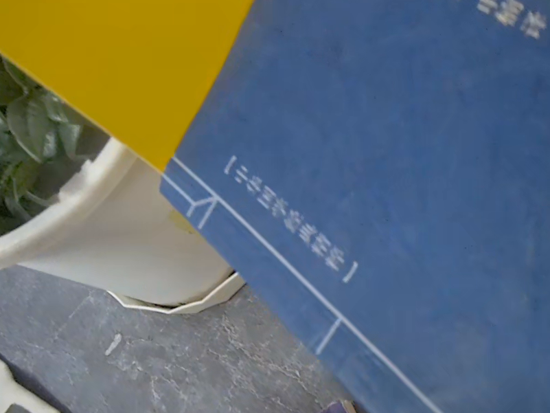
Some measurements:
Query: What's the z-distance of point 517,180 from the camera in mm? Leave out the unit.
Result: 80
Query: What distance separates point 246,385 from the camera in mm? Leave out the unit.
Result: 321
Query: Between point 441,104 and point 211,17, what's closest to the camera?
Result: point 441,104
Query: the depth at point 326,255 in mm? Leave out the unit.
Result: 105
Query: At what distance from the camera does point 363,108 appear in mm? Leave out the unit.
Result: 106
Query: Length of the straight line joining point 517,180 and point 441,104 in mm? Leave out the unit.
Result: 23
